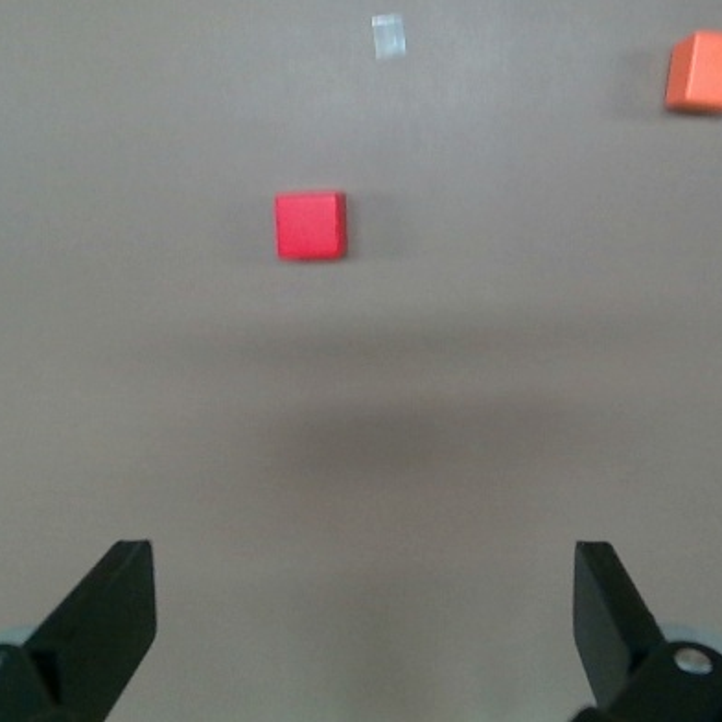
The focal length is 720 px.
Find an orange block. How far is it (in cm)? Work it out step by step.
Location: (711, 72)
Edges: (708, 113), (717, 32)
Size in the image = √((717 - 708)² + (113 - 32)²) = 81 px
True size ≈ 5.7 cm
Distance from the camera = focal length · true size / size in the image = 720 · 5.7 / 81 = 50.7 cm
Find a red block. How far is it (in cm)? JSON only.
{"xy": [310, 225], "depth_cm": 54.1}
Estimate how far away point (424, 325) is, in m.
0.60
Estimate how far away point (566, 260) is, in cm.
59.1
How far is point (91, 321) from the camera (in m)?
0.61
